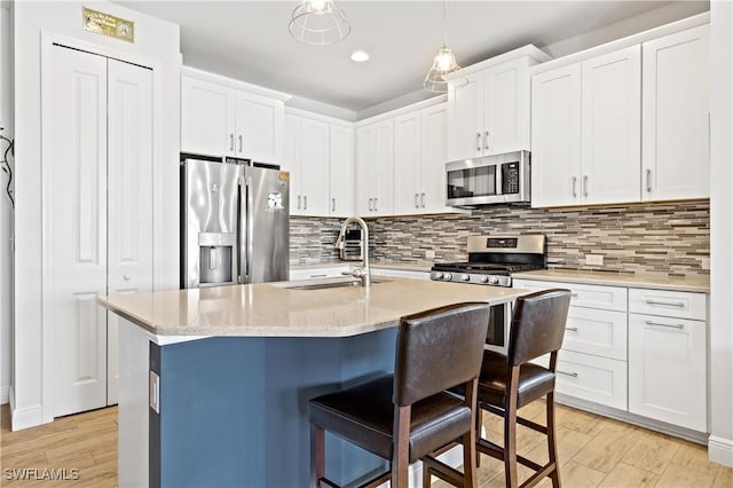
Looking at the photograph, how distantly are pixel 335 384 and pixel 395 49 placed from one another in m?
2.88

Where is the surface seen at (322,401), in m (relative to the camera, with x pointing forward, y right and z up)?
(1.50, -0.15, -0.55)

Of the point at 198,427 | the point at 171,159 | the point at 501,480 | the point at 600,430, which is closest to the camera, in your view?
the point at 198,427

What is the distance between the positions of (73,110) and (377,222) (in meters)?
3.28

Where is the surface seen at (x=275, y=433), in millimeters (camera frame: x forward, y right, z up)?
(1620, -342, -711)

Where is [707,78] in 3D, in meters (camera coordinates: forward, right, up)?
(2.52, 1.99, 0.97)

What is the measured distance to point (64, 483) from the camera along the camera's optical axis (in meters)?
2.01

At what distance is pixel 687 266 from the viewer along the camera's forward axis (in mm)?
2889

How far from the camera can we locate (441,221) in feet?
14.9

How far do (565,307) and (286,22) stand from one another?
2.68m

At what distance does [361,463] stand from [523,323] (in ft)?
3.00

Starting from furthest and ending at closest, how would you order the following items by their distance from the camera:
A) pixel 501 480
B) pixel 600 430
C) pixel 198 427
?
1. pixel 600 430
2. pixel 501 480
3. pixel 198 427

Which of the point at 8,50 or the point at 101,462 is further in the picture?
the point at 8,50

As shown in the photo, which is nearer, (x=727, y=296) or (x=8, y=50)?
(x=727, y=296)

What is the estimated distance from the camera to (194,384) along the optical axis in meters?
1.45

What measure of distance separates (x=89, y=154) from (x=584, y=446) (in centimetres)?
349

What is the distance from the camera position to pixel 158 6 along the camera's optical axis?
9.56ft

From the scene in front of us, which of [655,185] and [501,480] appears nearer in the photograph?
[501,480]

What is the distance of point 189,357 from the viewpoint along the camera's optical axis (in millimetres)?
1449

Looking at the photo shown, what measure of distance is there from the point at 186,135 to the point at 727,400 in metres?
3.87

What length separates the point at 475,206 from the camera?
12.7ft

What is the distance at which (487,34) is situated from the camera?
3.31m

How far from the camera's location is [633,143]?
284 cm
